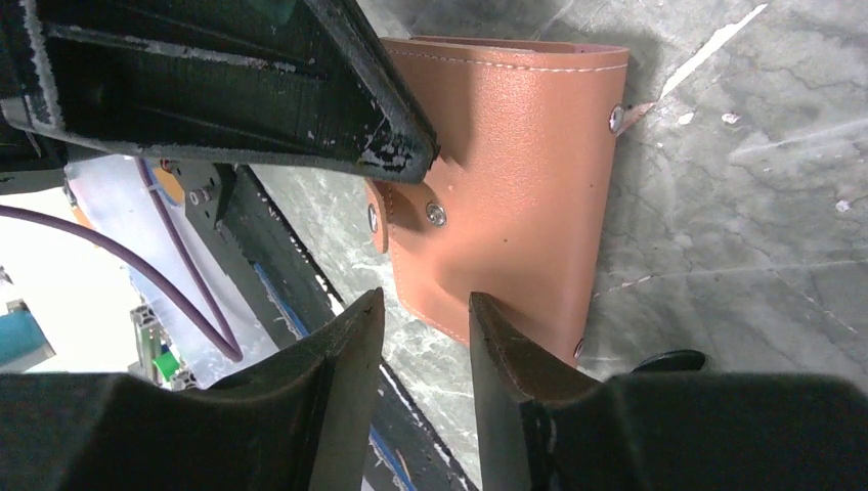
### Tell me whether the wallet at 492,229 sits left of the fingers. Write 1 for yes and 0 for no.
0

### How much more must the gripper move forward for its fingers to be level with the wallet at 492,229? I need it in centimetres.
~0.6 cm.

